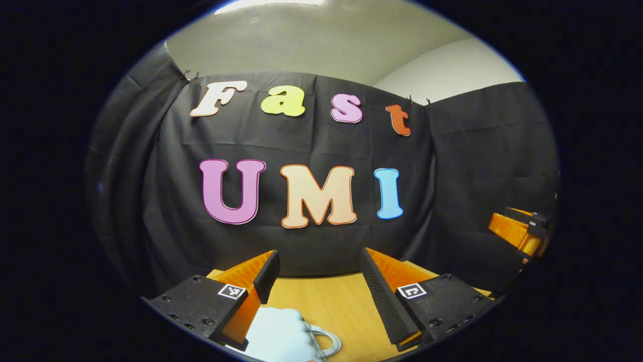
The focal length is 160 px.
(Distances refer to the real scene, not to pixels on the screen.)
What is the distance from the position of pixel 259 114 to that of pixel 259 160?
0.761 ft

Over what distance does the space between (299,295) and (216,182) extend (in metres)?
0.615

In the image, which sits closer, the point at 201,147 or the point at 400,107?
the point at 201,147

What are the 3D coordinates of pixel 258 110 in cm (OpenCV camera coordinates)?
(-27.4, -36.6, 59.8)

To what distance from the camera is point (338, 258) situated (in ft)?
2.185

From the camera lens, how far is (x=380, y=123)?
30.54 inches

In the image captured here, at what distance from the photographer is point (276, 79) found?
0.624 meters

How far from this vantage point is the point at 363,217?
0.704m

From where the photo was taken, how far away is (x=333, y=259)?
2.167 ft

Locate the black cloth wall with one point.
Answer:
(477, 166)

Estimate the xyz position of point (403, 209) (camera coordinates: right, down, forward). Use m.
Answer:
(0.440, 0.154, 0.772)

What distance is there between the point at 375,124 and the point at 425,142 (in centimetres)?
41.8

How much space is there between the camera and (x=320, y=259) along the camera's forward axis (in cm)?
64.6

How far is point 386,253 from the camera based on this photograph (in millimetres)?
727

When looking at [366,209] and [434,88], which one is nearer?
[366,209]

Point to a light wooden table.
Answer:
(336,306)

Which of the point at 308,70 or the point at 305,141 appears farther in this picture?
the point at 308,70

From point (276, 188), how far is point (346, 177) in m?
0.302

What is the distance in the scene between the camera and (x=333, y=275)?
2.167 ft
